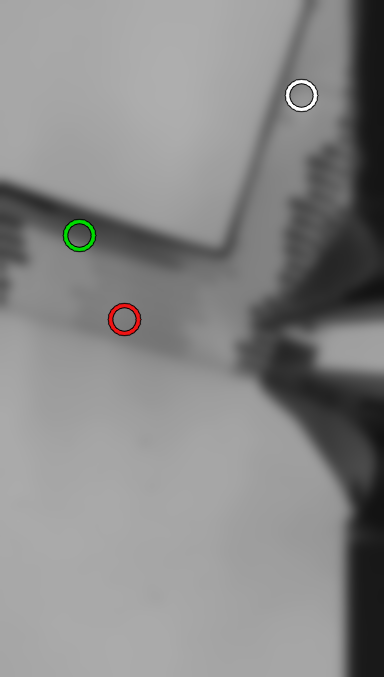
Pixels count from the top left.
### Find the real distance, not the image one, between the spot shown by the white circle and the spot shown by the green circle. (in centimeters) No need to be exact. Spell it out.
Fifteen centimetres

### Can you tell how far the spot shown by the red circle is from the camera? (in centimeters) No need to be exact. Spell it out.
Twenty-seven centimetres

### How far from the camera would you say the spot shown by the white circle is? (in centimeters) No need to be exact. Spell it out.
Twenty-five centimetres

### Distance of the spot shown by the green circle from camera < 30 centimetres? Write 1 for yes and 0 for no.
1

